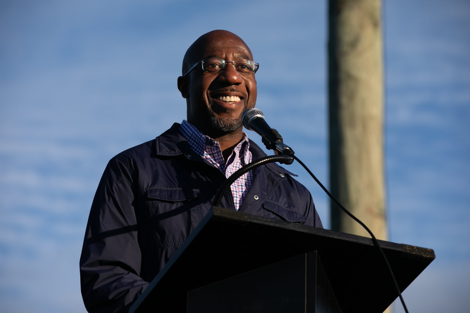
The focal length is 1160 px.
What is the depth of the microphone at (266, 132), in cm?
460.9
